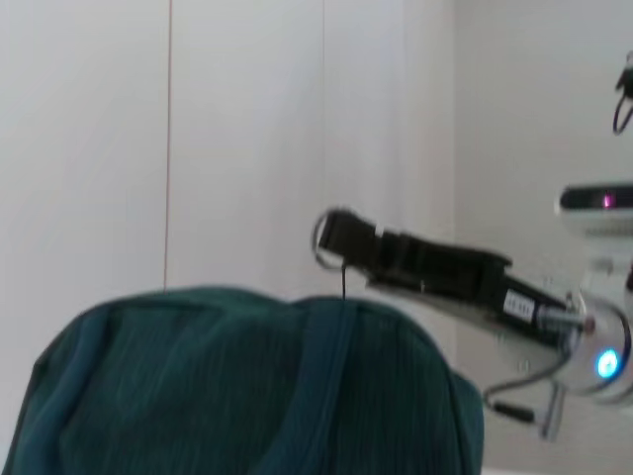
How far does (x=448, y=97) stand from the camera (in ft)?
5.176

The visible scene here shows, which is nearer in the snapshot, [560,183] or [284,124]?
[284,124]

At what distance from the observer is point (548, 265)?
1.475 m

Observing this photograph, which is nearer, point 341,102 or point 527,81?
point 341,102

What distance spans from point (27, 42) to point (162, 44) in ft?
0.556

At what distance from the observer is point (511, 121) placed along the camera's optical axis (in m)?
1.558

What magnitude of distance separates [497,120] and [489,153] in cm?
9.0

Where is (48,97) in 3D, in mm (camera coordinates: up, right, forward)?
(125, -227, 530)

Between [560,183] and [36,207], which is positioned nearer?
[36,207]

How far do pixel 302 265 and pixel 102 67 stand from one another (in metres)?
0.414

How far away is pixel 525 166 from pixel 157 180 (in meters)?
1.142

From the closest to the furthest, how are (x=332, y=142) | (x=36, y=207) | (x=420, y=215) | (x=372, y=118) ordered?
(x=36, y=207), (x=332, y=142), (x=372, y=118), (x=420, y=215)

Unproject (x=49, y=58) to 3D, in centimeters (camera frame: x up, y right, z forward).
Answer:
(15.9, -22.8, 53.3)

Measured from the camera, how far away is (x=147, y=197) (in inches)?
24.65

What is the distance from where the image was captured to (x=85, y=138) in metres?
0.561

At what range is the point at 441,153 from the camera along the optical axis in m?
1.513

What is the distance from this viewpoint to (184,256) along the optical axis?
0.670 m

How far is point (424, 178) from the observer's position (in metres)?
1.389

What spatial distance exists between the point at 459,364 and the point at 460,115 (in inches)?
25.80

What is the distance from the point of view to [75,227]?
0.548m

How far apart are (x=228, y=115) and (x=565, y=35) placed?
1131mm

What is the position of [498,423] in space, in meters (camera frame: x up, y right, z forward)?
(-0.445, 0.460, 1.478)

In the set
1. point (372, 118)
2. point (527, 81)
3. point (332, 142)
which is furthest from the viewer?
point (527, 81)
